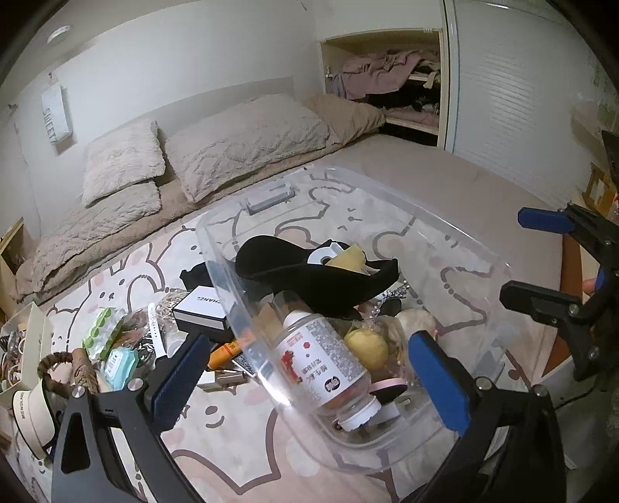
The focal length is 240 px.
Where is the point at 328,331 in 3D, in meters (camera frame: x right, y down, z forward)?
(0.021, 0.064, 0.227)

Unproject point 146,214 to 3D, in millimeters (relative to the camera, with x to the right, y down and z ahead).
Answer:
(-568, -179, 689)

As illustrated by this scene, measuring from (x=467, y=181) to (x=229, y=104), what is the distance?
1152 mm

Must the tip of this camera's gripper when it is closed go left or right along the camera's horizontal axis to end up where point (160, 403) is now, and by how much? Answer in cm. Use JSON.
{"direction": "left", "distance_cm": 5.1}

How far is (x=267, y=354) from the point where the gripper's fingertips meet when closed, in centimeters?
6.3

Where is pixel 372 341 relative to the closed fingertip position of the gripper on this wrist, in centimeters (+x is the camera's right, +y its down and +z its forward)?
(7.5, 5.1, 12.4)

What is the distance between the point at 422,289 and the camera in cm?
41.3

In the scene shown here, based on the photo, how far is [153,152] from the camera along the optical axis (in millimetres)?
733

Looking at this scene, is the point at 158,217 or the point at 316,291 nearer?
the point at 316,291

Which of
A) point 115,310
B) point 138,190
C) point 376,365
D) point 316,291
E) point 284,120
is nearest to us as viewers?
point 376,365

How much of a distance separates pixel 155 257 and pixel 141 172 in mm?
405

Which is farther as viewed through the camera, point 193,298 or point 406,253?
point 406,253

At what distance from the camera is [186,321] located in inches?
14.76

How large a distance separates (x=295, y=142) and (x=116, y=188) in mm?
751

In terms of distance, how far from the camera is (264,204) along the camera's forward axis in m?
0.377

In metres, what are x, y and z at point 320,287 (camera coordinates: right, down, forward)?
(0.017, 0.028, 0.306)

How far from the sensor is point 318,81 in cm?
116.2

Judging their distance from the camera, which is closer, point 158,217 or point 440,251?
point 440,251

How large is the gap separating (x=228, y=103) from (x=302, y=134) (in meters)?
0.481

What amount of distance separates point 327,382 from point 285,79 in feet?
4.745

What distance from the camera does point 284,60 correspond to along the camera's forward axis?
38.22 inches

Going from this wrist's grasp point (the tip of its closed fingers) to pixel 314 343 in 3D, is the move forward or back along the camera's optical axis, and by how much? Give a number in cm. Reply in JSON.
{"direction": "forward", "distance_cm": 8.2}

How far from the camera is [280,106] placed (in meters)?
0.927

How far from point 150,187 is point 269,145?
495 mm

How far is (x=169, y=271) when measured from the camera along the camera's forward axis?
55.1 cm

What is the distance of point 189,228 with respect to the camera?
68.4 cm

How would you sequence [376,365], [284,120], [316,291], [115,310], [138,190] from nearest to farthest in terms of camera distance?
[376,365] → [316,291] → [115,310] → [138,190] → [284,120]
